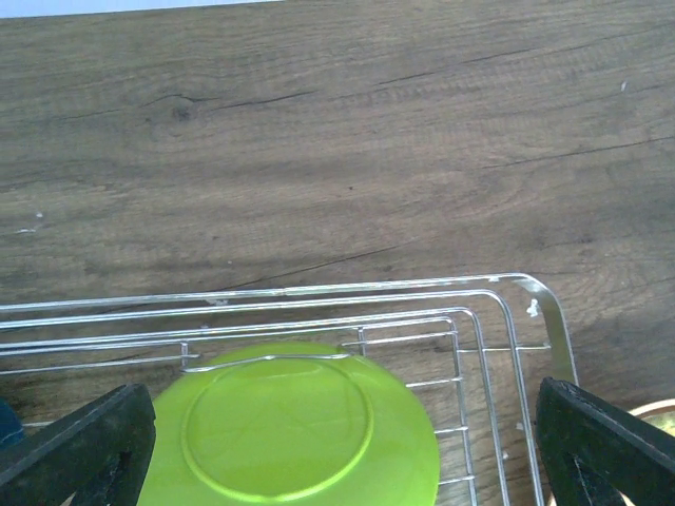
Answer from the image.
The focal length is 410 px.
Input: how far away is the lime-green plate @ (290, 432) from the camera in this shot
Options: 5 inches | 7 inches | 2 inches | 4 inches
Output: 7 inches
Input: Nearer to camera: the point at (561, 154), or the point at (577, 410)?
Options: the point at (561, 154) | the point at (577, 410)
Output: the point at (577, 410)
Input: which is deeper the point at (553, 357) or the point at (206, 469)
Options: the point at (206, 469) | the point at (553, 357)
Output: the point at (553, 357)
Input: Distance of the point at (449, 279) from the lens?
Options: 18 inches | 5 inches | 12 inches | 8 inches
Output: 12 inches
Input: Could you figure out which of the point at (355, 75) and the point at (264, 303) is farther away?
Options: the point at (355, 75) | the point at (264, 303)
Output: the point at (355, 75)
Input: How far are the point at (553, 357) and the point at (264, 303) from each other?
Options: 8 inches | 12 inches
Output: 8 inches
